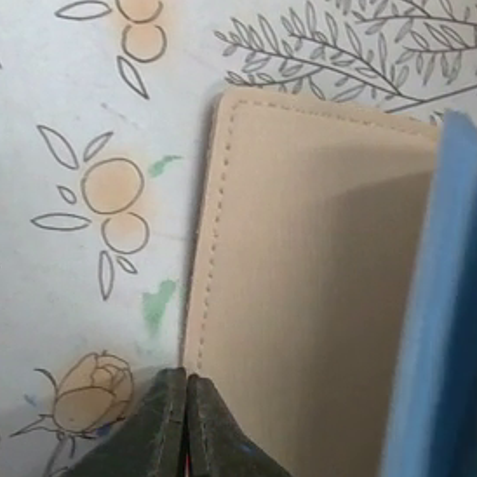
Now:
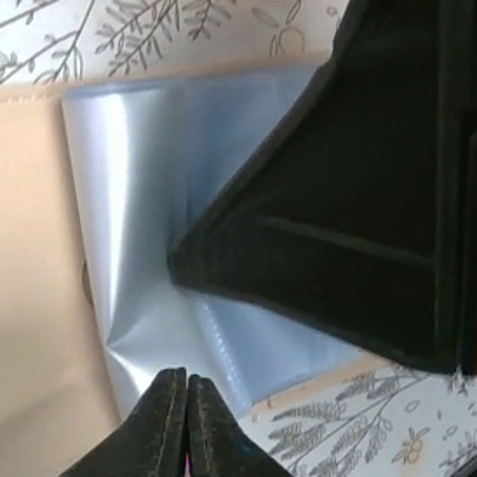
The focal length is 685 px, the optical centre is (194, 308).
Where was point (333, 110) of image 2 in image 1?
moved
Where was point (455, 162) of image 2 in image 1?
out of view
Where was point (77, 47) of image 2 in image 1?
out of view
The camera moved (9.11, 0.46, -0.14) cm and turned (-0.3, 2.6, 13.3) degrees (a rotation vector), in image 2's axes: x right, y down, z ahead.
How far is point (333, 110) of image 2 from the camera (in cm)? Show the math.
Match in image 1: it moved, so can't triangulate
Depth ≈ 13.3 cm
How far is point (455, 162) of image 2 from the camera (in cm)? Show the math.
Match in image 1: out of view, so can't triangulate
Depth ≈ 11.2 cm
